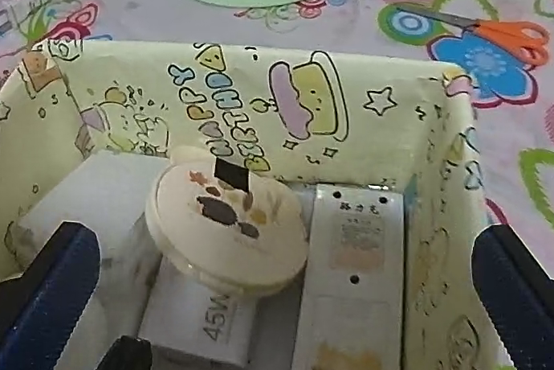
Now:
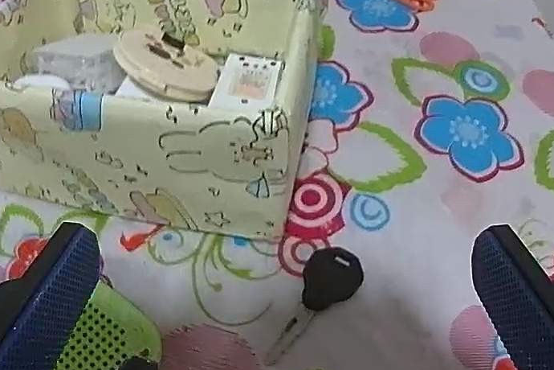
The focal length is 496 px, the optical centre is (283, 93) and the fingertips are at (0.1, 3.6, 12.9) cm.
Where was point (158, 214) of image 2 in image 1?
out of view
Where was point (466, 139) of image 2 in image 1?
out of view
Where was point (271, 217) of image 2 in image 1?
out of view
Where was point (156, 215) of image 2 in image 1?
out of view
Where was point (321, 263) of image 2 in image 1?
out of view
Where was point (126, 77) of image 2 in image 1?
[177, 274]
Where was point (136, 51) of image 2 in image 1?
[184, 223]
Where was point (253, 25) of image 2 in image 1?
[356, 149]
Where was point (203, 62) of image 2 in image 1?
[280, 205]
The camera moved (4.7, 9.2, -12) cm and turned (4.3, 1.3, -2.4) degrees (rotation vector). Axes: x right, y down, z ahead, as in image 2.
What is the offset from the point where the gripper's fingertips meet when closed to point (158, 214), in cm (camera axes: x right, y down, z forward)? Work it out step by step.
Match in image 1: out of view, so can't triangulate
Depth ≈ 26.0 cm
Right of the camera ≈ -6.9 cm
Down from the camera ≈ 6.6 cm
Offset = (right, down, depth) - fingertips = (-6.9, 6.6, 26.0) - (0.1, 3.6, 12.9) = (-7.0, 3.0, 13.1) cm
Between the fingers? no
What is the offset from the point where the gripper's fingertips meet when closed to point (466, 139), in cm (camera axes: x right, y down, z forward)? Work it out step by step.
Match in image 1: out of view, so can't triangulate
Depth ≈ 33.1 cm
Right of the camera ≈ 12.9 cm
Down from the camera ≈ 3.2 cm
Offset = (right, down, depth) - fingertips = (12.9, 3.2, 33.1) - (0.1, 3.6, 12.9) = (12.8, -0.4, 20.2) cm
Between the fingers? no
